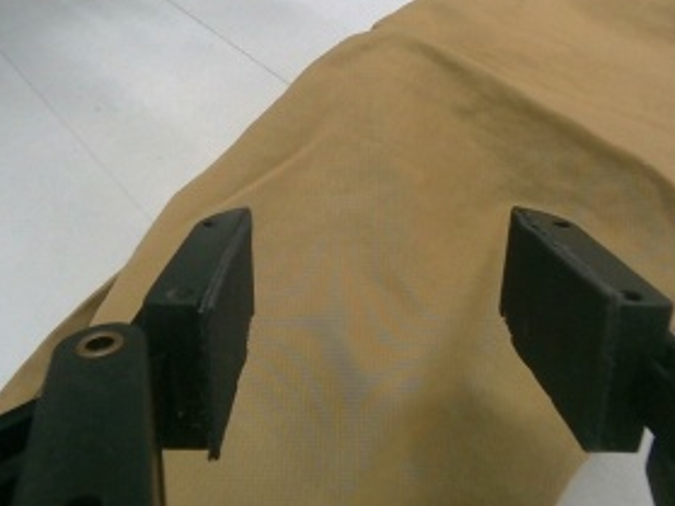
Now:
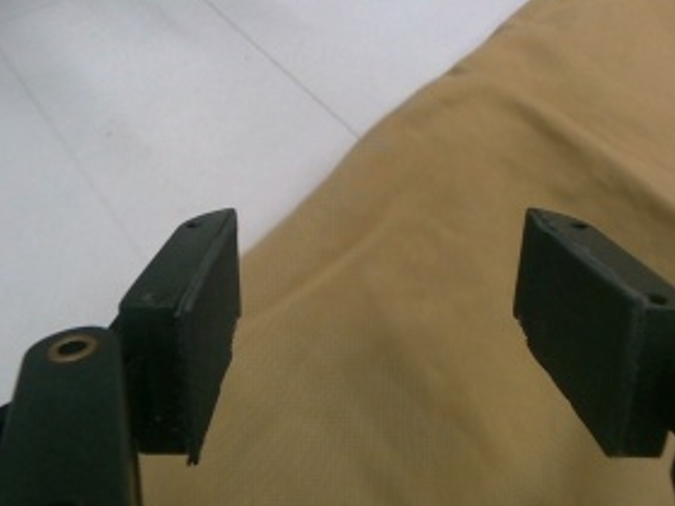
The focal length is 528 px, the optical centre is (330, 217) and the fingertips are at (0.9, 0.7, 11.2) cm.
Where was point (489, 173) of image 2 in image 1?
[401, 97]
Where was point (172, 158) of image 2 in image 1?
[154, 123]
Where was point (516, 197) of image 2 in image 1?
[426, 118]
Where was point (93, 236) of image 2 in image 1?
[91, 186]
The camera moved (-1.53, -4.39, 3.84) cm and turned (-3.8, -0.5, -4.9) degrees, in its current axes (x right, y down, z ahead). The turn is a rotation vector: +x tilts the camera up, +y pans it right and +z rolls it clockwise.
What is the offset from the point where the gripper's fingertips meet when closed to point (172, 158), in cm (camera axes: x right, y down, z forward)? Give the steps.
In image 1: (154, 123)
Lens distortion: small
With the camera's turn undone = (154, 123) rotated by (3.8, 0.5, 4.9) degrees = (167, 72)
Parallax in y = 72 - 158 = -86 px
Pixels from centre = 72 - 217 = -145 px
Depth = (focal length * move down - pixels from centre * move ahead) / parallax = (528 * (-4.39) - (-145) * 3.84) / (-86) = (-2317.92 - (-556.8)) / (-86) = -1761.12 / (-86) = 20.5 cm
Right of the camera = (x - centre x) * depth / focal length = (172 - 330) * 20.5 / 528 = -6.1 cm
Down from the camera = (y - centre y) * depth / focal length = (158 - 217) * 20.5 / 528 = -2.3 cm
From the fingertips = (right, down, depth) - fingertips = (-6.1, -2.3, 20.5) - (0.9, 0.7, 11.2) = (-7.0, -3.0, 9.3) cm
Would the fingertips close on that exact spot? no
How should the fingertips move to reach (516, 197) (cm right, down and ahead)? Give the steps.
In image 1: (426, 118)
Lens distortion: small
With the camera's turn undone = (426, 118) rotated by (3.8, 0.5, 4.9) degrees = (442, 90)
Parallax in y = 90 - 197 = -107 px
Pixels from centre = 90 - 217 = -127 px
Depth = (focal length * move down - pixels from centre * move ahead) / parallax = (528 * (-4.39) - (-127) * 3.84) / (-107) = (-2317.92 - (-487.68)) / (-107) = -1830.24 / (-107) = 17.1 cm
Right of the camera = (x - centre x) * depth / focal length = (516 - 330) * 17.1 / 528 = 6.0 cm
Down from the camera = (y - centre y) * depth / focal length = (197 - 217) * 17.1 / 528 = -0.6 cm
From the fingertips = (right, down, depth) - fingertips = (6.0, -0.6, 17.1) - (0.9, 0.7, 11.2) = (5.1, -1.3, 5.9) cm
Would the fingertips close on that exact spot? no
